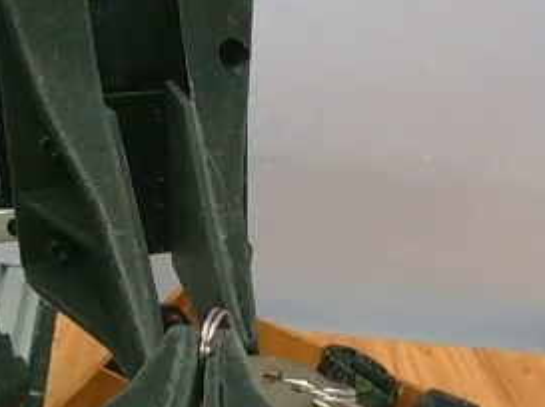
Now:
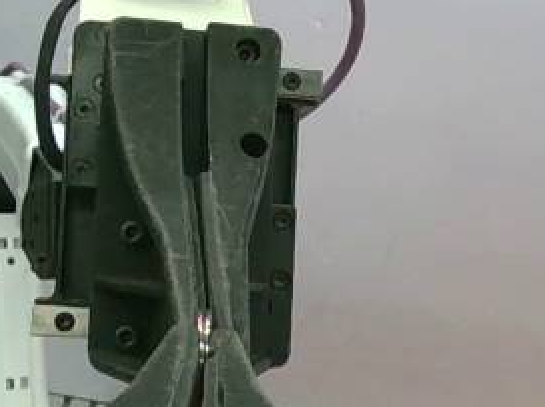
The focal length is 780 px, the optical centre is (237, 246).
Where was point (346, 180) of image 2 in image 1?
[277, 26]
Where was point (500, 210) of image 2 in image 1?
[434, 52]
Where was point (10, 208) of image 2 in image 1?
out of view
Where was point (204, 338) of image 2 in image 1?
moved
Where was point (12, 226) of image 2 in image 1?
out of view
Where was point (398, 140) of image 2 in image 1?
out of view
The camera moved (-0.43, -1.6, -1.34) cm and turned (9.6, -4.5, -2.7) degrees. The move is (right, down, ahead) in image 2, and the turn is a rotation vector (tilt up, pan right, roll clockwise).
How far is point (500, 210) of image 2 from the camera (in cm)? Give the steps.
Same point in image 1: (434, 52)
Lens distortion: small
With the camera's turn undone = (434, 52) rotated by (-9.6, 4.5, 2.7) degrees = (501, 194)
Shift in y = 194 - 210 = -16 px
Pixels from centre = 194 - 246 = -52 px
Depth = (focal length * move down - pixels from centre * move ahead) / shift = (780 * (-1.6) - (-52) * (-1.34)) / (-16) = (-1248 - 69.68) / (-16) = -1317.68 / (-16) = 82.4 cm
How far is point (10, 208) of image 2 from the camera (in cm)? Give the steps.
Same point in image 1: out of view, so can't triangulate
Estimated depth ~ 57.9 cm
